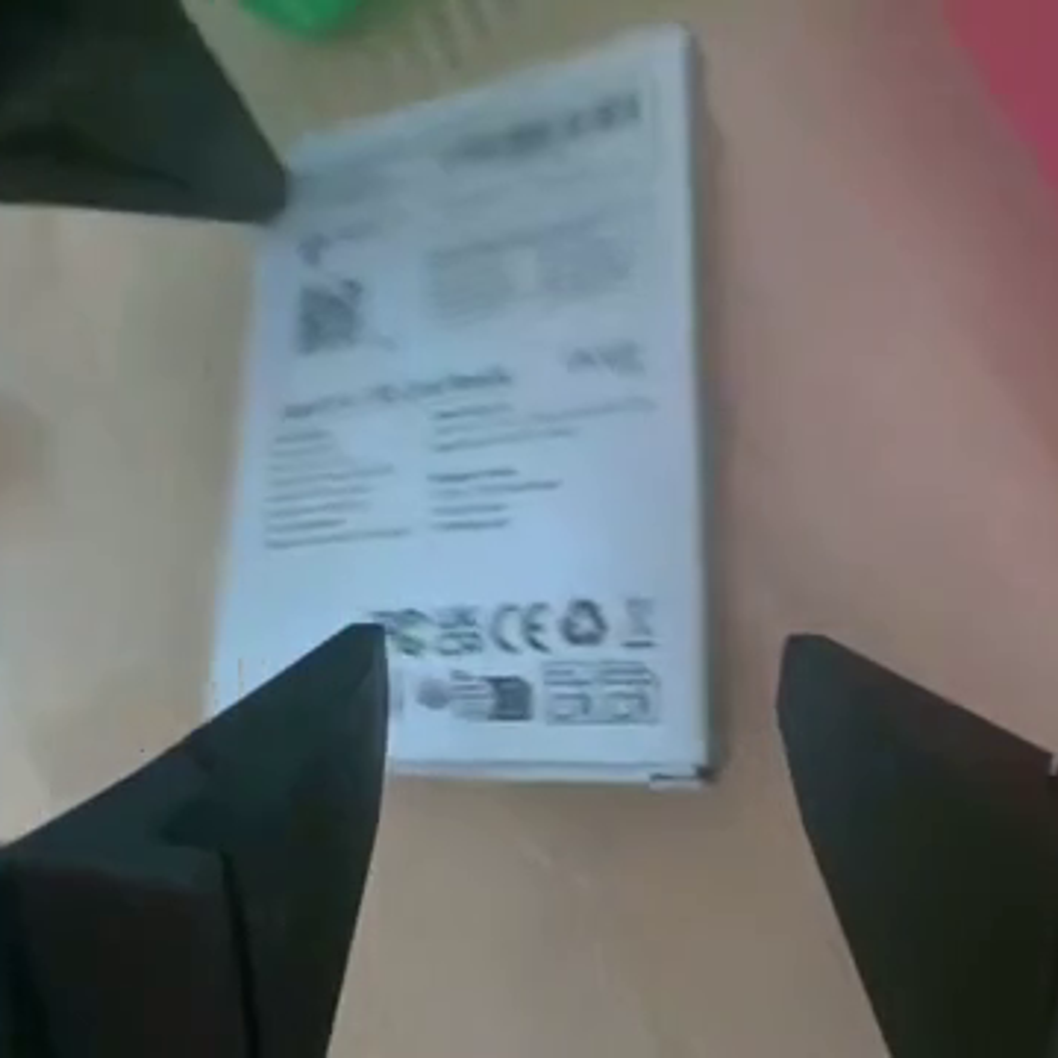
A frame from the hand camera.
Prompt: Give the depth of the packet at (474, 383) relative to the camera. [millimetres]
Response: I'd say 152 millimetres.

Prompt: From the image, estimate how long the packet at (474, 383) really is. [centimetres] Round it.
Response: I'd put the packet at (474, 383) at 11 centimetres.

